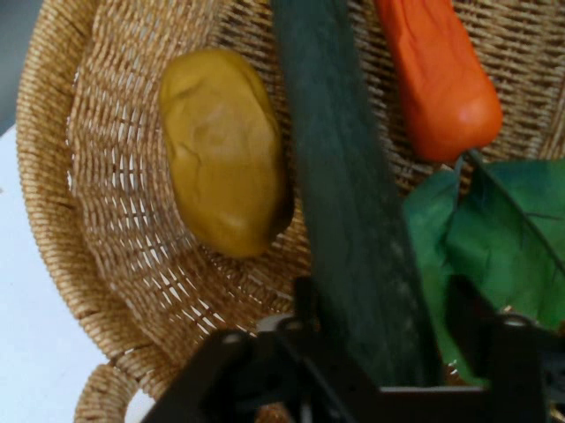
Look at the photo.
- Which has more distance from the camera: the brownish-yellow potato at (226, 150) or the spot at pixel (238, 380)? Return JSON.
- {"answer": "brownish-yellow potato at (226, 150)"}
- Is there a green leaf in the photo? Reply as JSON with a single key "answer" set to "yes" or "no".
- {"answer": "yes"}
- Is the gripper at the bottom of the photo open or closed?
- Open
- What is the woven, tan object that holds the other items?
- A wicker basket
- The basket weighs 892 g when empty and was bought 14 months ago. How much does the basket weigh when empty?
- 892 g
- Along the viewing direction, how far away is the wicker basket at (53, 177)? In centimeters, please. Return JSON.
- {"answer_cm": 23.5}
